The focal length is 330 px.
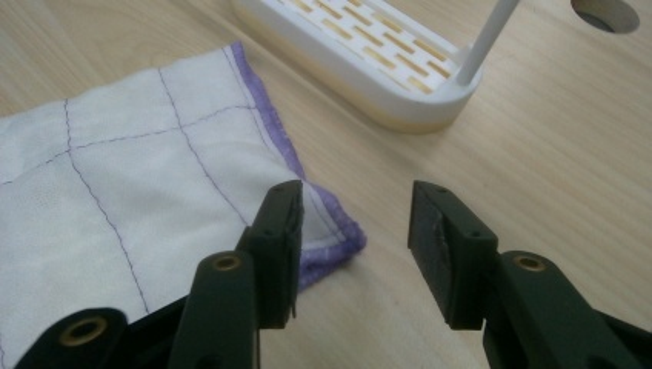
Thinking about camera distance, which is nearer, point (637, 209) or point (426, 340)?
point (426, 340)

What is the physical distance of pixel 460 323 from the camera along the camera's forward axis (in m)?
0.076

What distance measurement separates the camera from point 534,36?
0.731 ft

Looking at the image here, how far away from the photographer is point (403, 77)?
0.589 ft

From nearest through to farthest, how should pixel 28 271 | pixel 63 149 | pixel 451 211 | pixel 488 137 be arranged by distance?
1. pixel 451 211
2. pixel 28 271
3. pixel 63 149
4. pixel 488 137

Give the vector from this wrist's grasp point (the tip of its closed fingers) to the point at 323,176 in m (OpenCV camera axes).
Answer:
(-0.009, -0.013, 0.051)

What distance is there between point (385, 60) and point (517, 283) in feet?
0.496

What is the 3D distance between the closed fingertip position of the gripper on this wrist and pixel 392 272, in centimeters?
4.8

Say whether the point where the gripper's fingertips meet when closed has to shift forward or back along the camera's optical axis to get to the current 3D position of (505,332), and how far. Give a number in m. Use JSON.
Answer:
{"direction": "back", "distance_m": 0.047}

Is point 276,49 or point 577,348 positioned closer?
point 577,348

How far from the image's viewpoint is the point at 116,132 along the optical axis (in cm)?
16.4

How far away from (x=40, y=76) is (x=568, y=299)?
0.240m

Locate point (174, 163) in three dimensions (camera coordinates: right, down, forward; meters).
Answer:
(-0.072, -0.011, 0.159)

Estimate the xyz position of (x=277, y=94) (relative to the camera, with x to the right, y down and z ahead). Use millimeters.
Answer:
(-26, -50, 184)

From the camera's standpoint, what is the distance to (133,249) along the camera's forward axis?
14.0cm

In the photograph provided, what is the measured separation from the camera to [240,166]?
0.161 m

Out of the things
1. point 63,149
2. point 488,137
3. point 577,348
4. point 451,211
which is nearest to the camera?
point 577,348

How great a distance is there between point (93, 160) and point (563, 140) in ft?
0.803

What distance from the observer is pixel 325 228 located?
0.139 m

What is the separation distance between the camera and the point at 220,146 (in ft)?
0.542

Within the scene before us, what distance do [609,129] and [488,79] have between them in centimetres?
7.3

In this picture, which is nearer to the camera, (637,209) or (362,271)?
(362,271)

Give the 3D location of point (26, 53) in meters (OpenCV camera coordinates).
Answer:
(-0.164, -0.073, 0.182)

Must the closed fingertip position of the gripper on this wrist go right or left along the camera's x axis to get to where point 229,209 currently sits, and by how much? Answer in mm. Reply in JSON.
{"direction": "left", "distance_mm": 52}

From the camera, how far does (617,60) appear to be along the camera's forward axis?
21.8cm

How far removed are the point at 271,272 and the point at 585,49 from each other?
0.855 ft

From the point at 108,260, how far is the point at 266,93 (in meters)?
0.110
